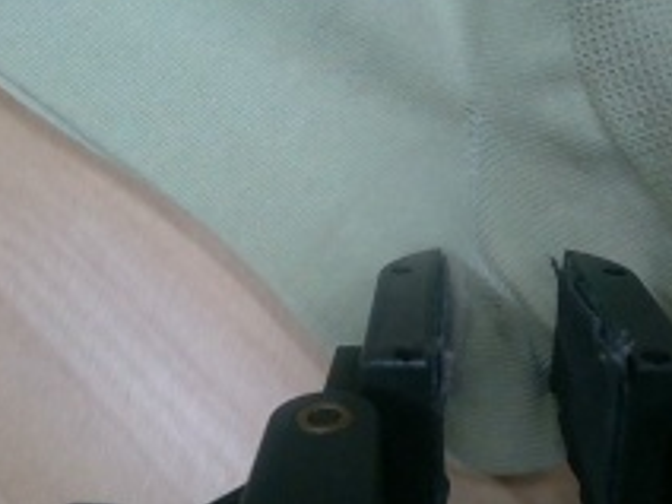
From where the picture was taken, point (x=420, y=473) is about 7.4 cm away.
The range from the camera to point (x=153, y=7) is 12.5 cm.
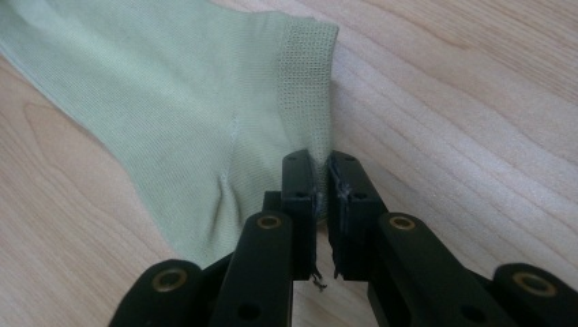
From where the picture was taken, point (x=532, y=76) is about 11.1 cm away.
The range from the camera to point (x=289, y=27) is 9.4 cm.
